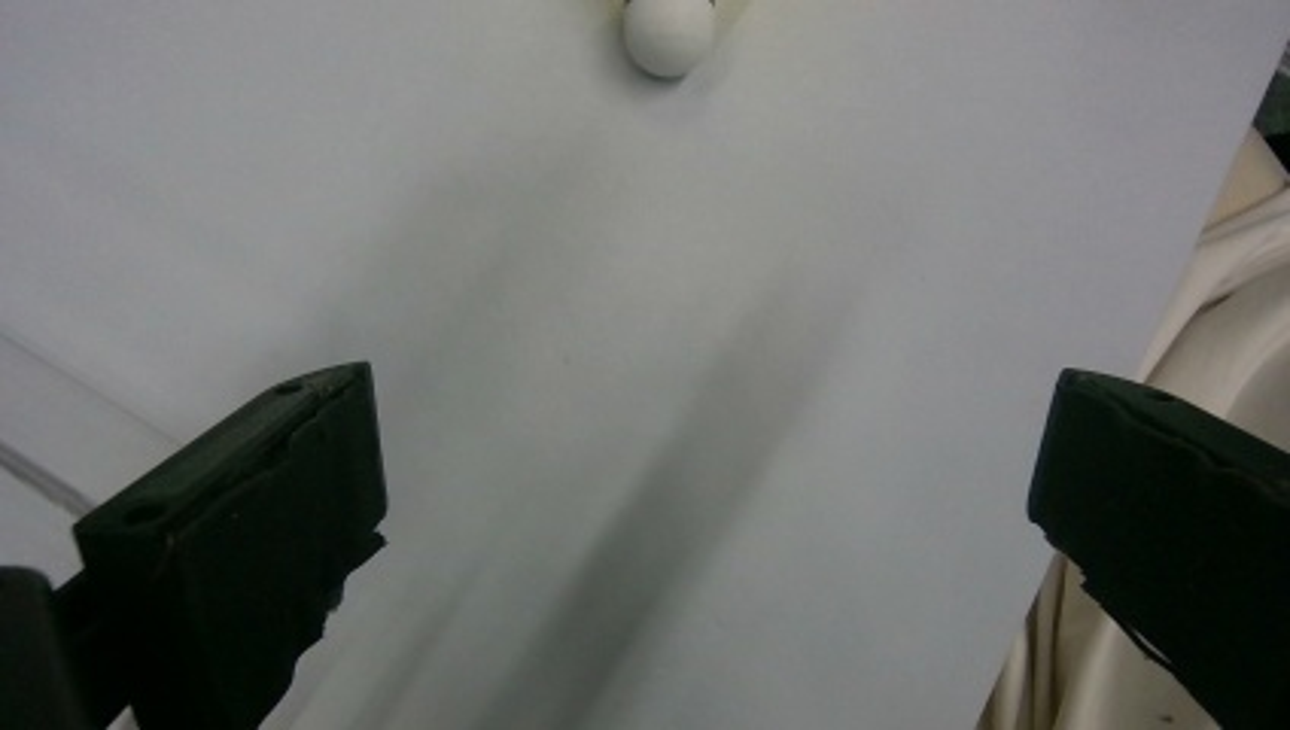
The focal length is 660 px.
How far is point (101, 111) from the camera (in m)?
0.187
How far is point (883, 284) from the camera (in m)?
0.202
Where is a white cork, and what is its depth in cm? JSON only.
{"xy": [670, 31], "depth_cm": 18.5}
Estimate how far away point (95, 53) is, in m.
0.191
